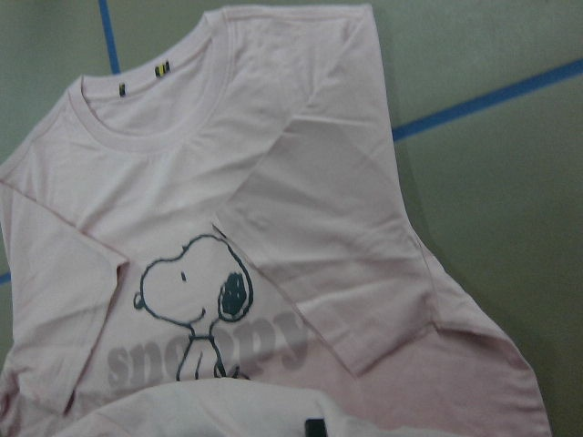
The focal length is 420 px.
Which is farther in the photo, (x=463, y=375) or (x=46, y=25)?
(x=46, y=25)

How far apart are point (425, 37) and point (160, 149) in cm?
25.1

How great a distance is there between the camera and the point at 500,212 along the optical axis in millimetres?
302

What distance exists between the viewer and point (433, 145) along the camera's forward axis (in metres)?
0.323

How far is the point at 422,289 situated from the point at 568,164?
0.130m

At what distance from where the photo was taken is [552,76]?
291 mm

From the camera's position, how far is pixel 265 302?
348 millimetres

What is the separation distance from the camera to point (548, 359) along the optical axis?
28.4 centimetres

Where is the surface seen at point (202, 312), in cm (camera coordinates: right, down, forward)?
(-7.8, 8.3, 36.4)

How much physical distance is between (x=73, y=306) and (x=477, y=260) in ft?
1.211

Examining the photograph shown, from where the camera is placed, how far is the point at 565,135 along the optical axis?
11.27 inches

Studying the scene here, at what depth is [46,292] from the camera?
1.406 feet

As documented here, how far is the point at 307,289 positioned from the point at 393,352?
8.0cm

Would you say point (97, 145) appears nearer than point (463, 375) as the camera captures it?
No

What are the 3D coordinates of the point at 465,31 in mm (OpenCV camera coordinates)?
(131, -141, 318)

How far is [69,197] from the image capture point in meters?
0.431

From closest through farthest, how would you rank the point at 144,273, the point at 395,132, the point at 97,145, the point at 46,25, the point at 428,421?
the point at 428,421, the point at 395,132, the point at 144,273, the point at 97,145, the point at 46,25

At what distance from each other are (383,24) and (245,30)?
120 millimetres

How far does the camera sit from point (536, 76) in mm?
295

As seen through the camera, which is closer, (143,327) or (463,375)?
(463,375)

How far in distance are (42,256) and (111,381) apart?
15.3cm

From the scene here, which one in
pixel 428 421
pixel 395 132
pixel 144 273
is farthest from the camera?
pixel 144 273

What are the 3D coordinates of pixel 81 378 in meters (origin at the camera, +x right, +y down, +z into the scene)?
(-0.204, 0.156, 0.407)
